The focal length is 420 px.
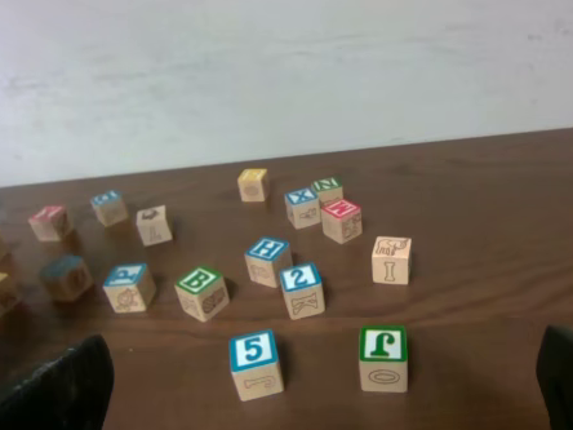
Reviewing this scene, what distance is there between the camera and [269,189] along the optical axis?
20.83 inches

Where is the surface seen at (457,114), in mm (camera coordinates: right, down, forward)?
(246, -144, 584)

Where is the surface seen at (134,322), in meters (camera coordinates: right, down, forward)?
(-0.128, 0.091, 0.366)

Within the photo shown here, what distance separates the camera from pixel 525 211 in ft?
1.377

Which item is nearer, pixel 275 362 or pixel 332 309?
pixel 275 362

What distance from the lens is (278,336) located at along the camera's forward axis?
32.5 centimetres

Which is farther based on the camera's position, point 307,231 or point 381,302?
point 307,231

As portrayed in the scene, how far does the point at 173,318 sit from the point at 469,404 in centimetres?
23.8

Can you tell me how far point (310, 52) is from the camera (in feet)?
1.819

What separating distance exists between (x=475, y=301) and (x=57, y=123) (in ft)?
1.963

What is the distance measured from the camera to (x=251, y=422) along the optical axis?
0.266 m

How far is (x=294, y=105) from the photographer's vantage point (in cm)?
59.1

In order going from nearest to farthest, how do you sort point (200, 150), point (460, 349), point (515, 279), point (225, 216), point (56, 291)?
point (460, 349) < point (515, 279) < point (56, 291) < point (225, 216) < point (200, 150)

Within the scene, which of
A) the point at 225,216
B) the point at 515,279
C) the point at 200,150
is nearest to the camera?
the point at 515,279

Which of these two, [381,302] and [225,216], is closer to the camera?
[381,302]

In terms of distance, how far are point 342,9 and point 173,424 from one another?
49.0cm

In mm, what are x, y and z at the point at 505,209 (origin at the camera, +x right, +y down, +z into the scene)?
(233, -6, 428)

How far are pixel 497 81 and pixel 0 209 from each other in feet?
2.336

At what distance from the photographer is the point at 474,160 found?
0.535 metres

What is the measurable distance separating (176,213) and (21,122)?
0.971 ft

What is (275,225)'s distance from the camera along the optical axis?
46.5cm

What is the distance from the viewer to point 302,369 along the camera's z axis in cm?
29.5

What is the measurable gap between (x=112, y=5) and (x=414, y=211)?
1.476ft
